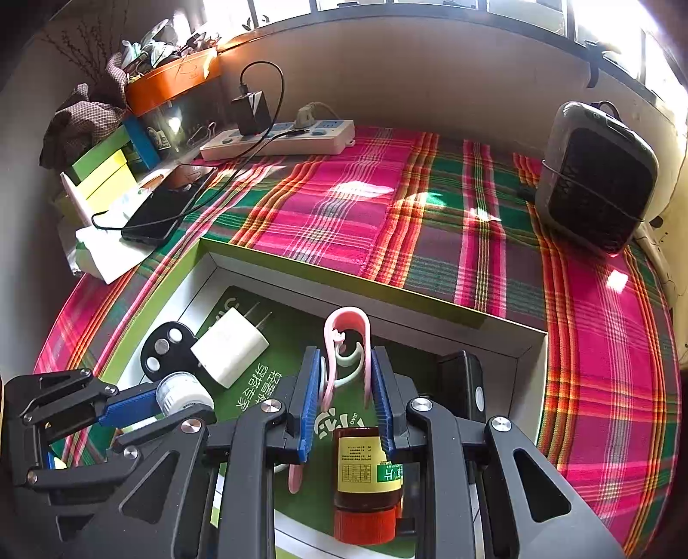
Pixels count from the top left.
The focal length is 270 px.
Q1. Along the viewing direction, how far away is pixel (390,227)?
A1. Approximately 213 mm

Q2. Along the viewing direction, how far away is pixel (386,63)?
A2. Approximately 299 mm

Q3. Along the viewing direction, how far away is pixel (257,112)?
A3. Approximately 315 mm

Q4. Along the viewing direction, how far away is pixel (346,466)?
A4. Approximately 90 mm

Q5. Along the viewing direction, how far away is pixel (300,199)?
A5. Approximately 246 mm

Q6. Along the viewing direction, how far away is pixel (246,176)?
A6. Approximately 304 mm

